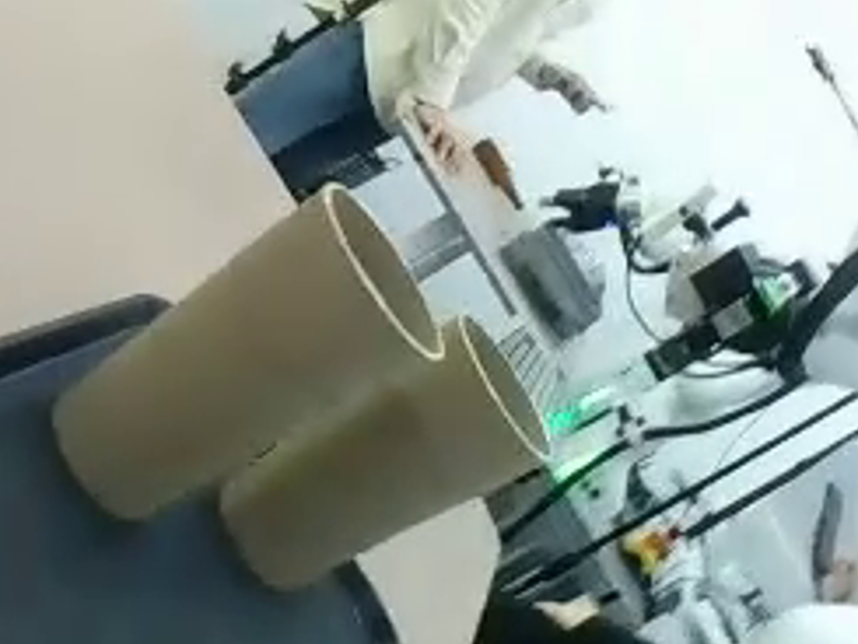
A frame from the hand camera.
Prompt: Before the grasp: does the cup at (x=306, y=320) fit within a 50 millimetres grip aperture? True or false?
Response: False

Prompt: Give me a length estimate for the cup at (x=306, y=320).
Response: Roughly 171 millimetres.

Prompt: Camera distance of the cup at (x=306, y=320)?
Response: It's 481 millimetres away.

